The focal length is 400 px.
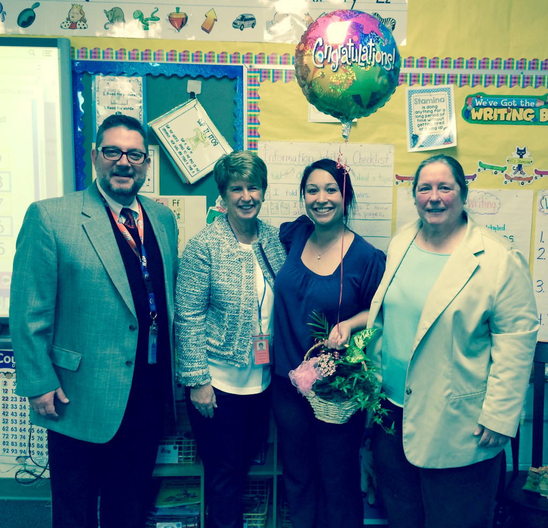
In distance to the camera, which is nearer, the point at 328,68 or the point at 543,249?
the point at 328,68

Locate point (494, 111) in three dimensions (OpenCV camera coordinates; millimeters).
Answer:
(1136, -786, 2035)

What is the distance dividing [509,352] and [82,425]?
58.5 inches

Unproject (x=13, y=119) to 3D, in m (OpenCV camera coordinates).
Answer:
(-1.25, -0.70, 1.90)

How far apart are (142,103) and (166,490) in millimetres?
1917

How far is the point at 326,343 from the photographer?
4.65 ft

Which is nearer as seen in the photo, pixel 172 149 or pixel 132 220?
pixel 132 220

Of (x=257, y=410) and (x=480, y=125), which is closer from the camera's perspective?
(x=257, y=410)

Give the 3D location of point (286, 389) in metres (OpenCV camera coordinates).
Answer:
(0.05, 0.50, 1.58)

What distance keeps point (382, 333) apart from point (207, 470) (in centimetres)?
92

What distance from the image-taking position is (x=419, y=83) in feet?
6.63

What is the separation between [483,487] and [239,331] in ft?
3.36

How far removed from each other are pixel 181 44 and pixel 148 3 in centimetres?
25

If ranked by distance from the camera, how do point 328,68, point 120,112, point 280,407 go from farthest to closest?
point 120,112 > point 280,407 > point 328,68

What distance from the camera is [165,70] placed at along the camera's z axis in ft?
6.50

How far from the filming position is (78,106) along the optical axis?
1.98m

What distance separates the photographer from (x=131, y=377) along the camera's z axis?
4.70ft

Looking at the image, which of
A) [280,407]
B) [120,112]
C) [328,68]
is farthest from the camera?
[120,112]

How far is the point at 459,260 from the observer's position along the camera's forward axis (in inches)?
53.1

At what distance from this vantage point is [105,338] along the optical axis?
139 cm

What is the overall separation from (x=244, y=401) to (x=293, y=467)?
12.7 inches

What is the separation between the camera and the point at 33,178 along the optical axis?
193 centimetres

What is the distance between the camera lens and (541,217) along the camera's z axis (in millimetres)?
2094
